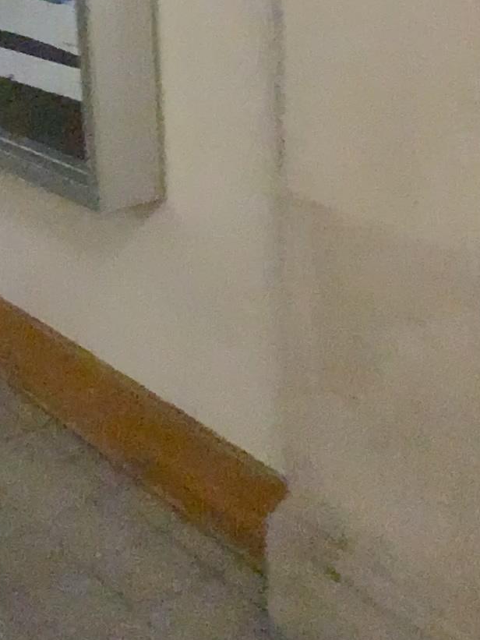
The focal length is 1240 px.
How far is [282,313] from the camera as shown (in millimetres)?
2299

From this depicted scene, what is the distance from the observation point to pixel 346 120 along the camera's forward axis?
1.96 m

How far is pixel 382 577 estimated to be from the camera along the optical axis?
219 cm

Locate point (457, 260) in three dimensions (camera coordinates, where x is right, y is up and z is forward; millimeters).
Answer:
(324, 88, 1861)

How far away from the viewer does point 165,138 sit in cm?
266

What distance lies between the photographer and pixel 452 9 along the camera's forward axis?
5.65 ft

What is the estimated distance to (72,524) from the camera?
286 centimetres

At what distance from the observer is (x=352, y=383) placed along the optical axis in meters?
2.15

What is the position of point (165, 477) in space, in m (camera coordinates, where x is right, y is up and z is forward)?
(-0.17, -0.36, 2.94)

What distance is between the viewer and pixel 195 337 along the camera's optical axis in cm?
276

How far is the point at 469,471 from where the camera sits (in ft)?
6.53
